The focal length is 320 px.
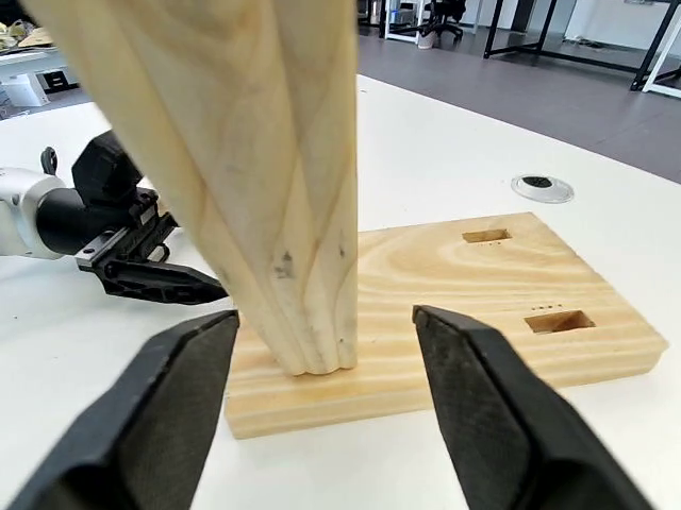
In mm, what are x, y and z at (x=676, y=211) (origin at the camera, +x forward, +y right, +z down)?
(282, 302, -65)

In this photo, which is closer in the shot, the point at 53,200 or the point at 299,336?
the point at 299,336

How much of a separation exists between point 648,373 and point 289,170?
224 millimetres

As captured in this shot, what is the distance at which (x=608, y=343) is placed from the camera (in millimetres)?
171

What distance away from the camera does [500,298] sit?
0.631ft

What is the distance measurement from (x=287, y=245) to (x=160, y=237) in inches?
8.16

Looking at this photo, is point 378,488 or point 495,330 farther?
point 378,488

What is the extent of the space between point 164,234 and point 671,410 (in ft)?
1.120

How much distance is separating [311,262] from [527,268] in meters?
0.171

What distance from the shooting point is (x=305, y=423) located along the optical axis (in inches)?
6.52

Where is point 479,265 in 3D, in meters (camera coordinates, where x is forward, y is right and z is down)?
(0.211, 0.094, -0.013)

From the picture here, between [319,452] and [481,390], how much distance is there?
0.122 m

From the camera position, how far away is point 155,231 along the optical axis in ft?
0.814

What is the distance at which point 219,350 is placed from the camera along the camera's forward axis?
0.284 feet

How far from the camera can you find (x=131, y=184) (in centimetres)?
22.0

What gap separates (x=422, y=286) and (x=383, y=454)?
0.097m

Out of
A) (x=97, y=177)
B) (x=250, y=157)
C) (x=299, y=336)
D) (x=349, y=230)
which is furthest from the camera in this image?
(x=97, y=177)

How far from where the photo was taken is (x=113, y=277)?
0.693ft

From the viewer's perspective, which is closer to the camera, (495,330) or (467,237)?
(495,330)

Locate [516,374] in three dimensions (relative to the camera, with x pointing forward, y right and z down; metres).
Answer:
(0.061, 0.034, 0.017)

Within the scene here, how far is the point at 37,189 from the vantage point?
0.228 meters

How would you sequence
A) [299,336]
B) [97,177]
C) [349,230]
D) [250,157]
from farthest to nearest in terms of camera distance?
[97,177], [299,336], [349,230], [250,157]

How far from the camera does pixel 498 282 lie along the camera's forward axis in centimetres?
20.1
